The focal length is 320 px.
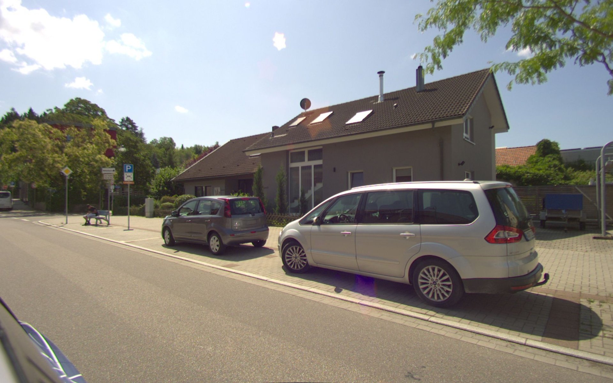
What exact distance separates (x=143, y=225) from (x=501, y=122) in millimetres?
23270

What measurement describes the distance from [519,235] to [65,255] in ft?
34.0

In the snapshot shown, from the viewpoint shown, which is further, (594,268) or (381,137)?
(381,137)

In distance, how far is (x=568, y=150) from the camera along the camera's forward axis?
37785 mm

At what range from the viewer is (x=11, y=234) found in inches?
562

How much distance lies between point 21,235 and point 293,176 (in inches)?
549

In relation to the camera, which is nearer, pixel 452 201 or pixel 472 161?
pixel 452 201

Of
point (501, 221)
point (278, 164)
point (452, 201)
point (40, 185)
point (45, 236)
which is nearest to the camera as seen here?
point (501, 221)

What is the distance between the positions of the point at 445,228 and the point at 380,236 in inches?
38.6

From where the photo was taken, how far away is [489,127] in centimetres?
2006

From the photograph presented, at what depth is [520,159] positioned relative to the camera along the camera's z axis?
121 ft

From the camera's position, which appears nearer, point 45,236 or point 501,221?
point 501,221

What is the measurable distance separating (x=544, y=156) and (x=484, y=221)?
128 ft

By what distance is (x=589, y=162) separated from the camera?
36301mm

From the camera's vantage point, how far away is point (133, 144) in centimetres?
3147

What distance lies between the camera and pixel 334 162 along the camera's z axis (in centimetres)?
1779

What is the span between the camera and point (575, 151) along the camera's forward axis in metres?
37.2

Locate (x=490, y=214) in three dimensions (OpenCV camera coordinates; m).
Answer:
(2.35, 0.29, 3.96)

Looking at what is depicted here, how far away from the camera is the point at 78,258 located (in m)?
8.35

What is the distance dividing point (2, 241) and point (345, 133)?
14.9 m

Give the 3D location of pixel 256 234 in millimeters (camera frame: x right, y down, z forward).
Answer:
(-1229, 1152, 8626)

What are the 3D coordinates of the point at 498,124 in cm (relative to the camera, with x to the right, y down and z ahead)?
(1310, -425, 2118)

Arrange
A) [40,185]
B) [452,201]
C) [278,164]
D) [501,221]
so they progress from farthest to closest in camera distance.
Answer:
[40,185] → [278,164] → [452,201] → [501,221]
